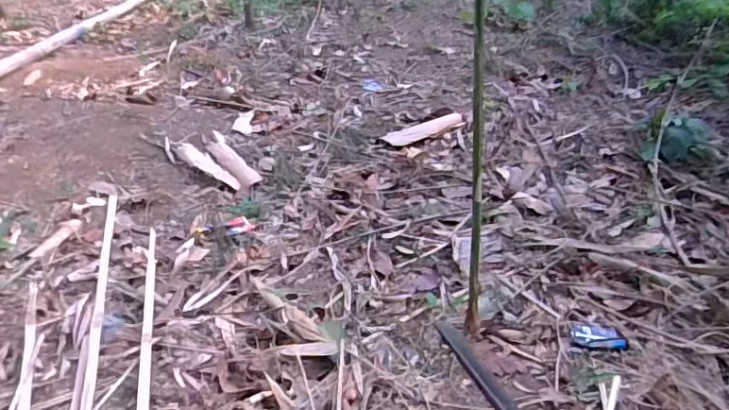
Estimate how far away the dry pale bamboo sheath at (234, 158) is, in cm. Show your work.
Opposite edges: (211, 131), (260, 181)
Actual size ≈ 20.4 cm
Apparent size = sqrt((260 - 211)^2 + (181 - 131)^2) = 70 px
Focal length ≈ 540 px
Depth = focal length * actual size / apparent size = 540 * 20.4 / 70 = 157.4 cm
